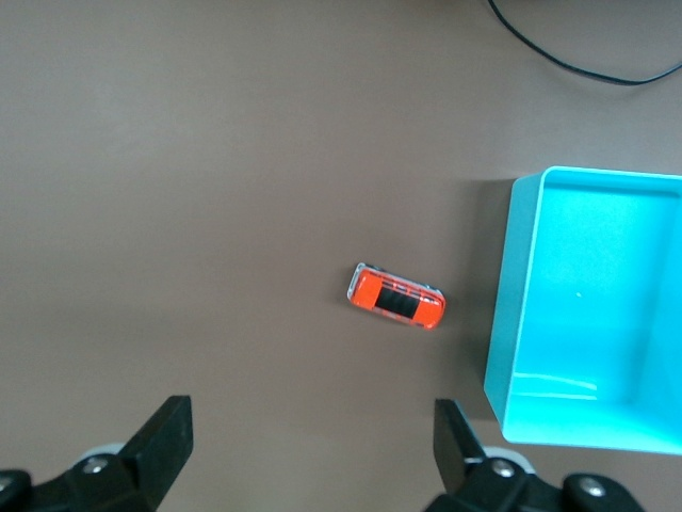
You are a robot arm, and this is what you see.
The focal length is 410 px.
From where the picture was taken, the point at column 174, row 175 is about 53 cm away.
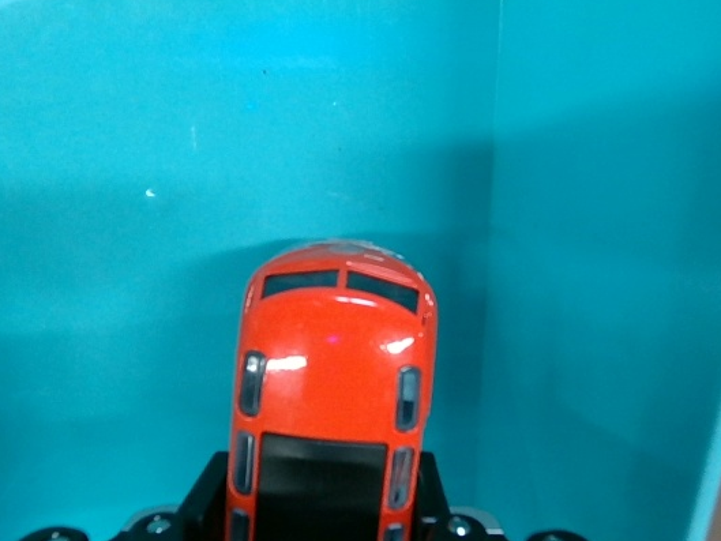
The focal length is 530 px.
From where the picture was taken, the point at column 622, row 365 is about 13 cm away.
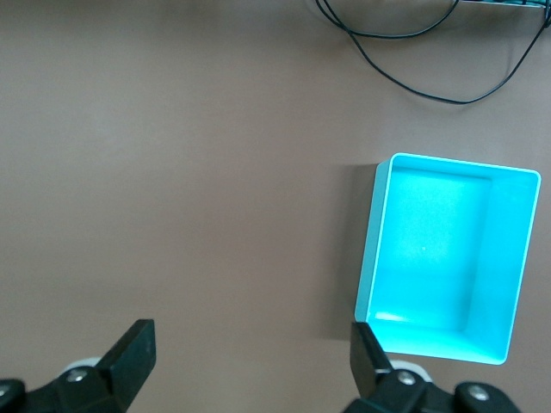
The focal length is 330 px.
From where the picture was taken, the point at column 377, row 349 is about 12 cm away.
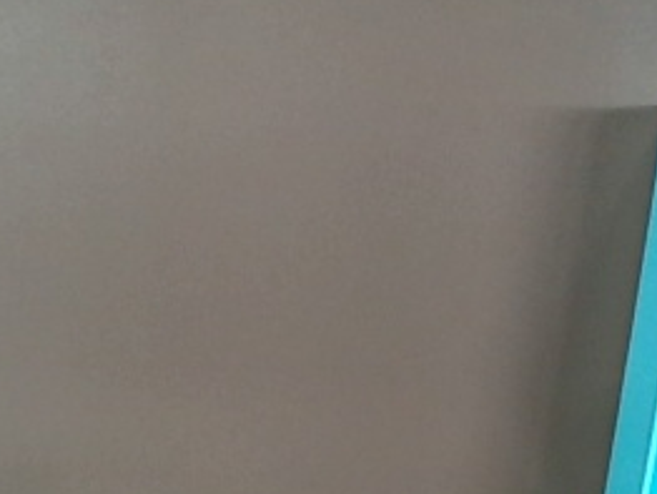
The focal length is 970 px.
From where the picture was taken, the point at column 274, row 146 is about 61 cm away.
